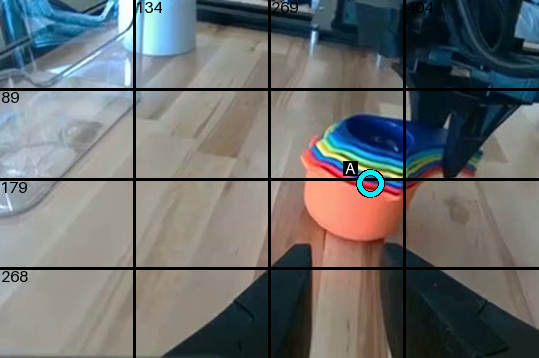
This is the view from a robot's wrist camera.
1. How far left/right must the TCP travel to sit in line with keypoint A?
Right 30 mm.
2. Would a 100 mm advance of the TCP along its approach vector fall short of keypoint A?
Yes.
